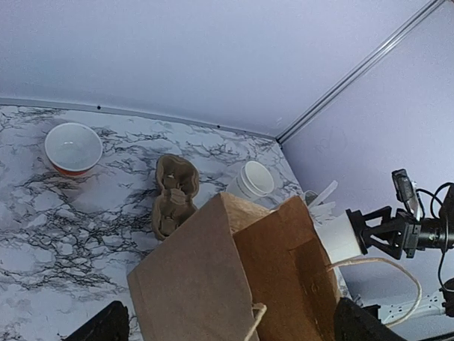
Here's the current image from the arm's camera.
**Question:** What's the distance from the claw tips to the cardboard carrier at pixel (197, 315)?
(1) 3.3 cm (2) 15.5 cm (3) 7.2 cm (4) 1.5 cm
**Answer:** (2)

